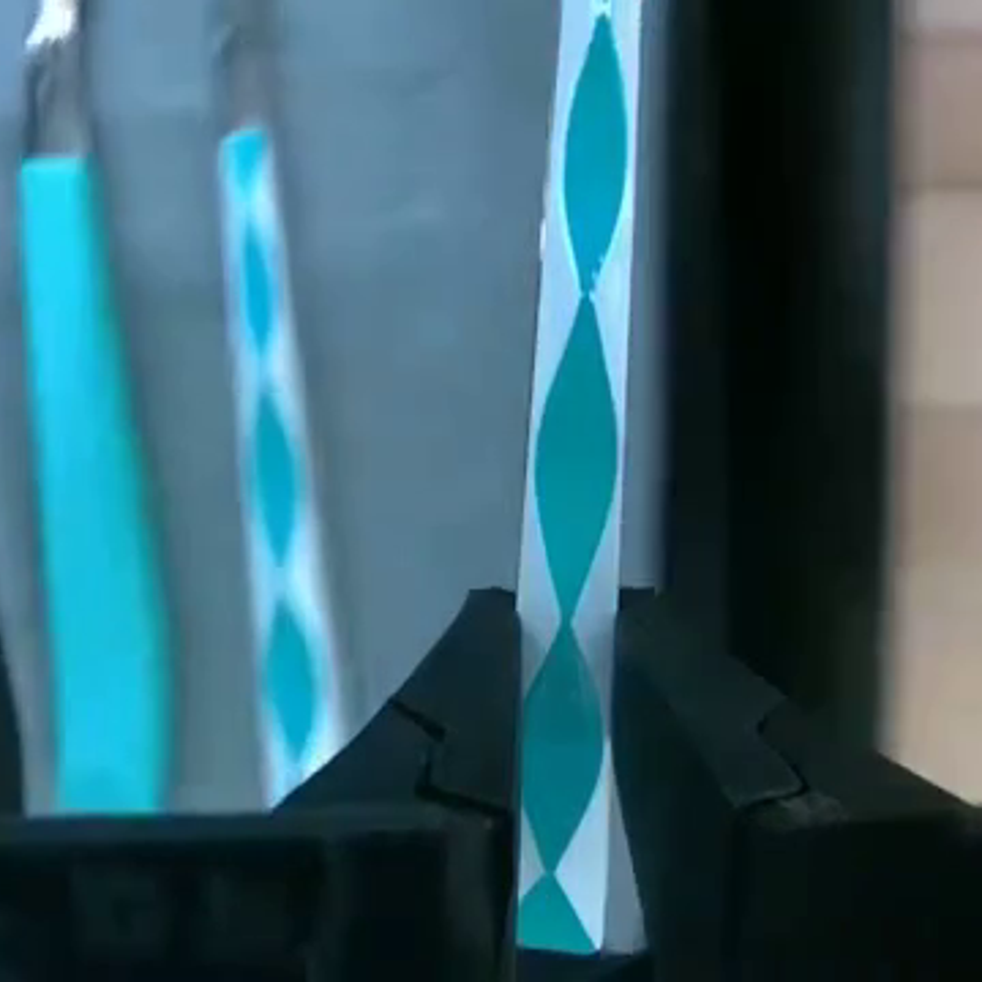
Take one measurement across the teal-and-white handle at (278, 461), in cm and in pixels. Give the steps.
Real span ≈ 1.2 cm
Edge pixels: (241, 465), (312, 459)
Apparent span = √((312 − 241)² + (465 − 459)²) = 71 px
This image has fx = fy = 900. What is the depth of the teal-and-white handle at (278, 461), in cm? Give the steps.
Depth = focal length × real span ÷ apparent span = 900 × 1.2 ÷ 71 = 15.2 cm
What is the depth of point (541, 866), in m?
0.102
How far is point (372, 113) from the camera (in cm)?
13.0
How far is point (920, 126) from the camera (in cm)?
12.8
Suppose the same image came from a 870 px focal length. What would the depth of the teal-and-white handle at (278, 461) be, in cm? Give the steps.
Depth = focal length × real span ÷ apparent span = 870 × 1.2 ÷ 71 = 14.7 cm
